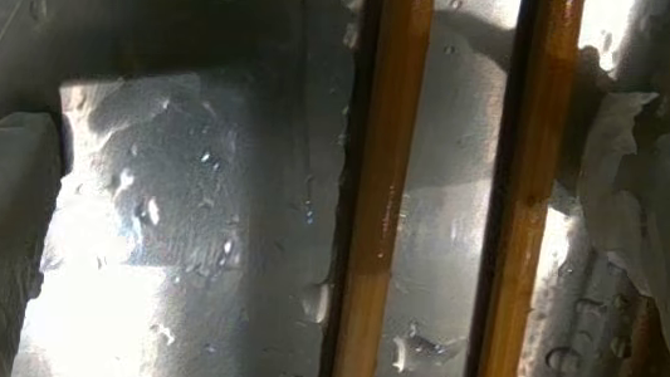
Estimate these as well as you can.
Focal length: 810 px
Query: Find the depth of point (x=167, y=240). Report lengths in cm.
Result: 13.5 cm
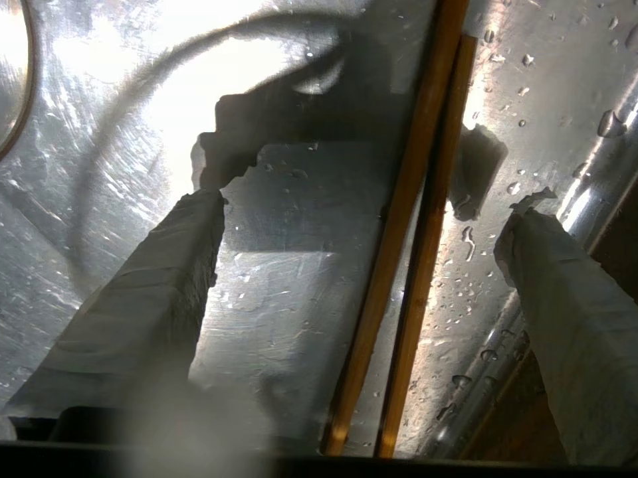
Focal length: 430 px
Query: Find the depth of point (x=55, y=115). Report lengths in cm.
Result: 12.9 cm
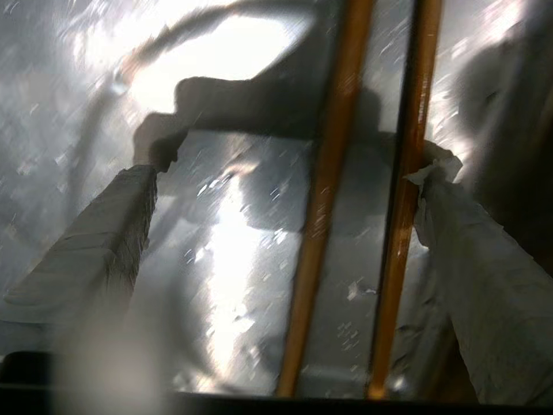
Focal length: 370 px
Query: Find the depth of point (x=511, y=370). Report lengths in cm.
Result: 7.9 cm
